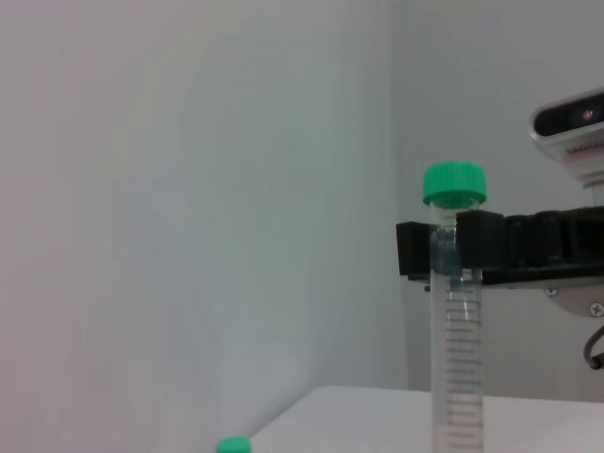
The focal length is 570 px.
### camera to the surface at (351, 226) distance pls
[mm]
857

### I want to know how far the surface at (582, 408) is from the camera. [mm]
634

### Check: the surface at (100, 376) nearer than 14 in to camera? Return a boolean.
False

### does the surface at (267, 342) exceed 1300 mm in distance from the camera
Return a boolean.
False

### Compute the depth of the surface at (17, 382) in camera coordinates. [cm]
41.1

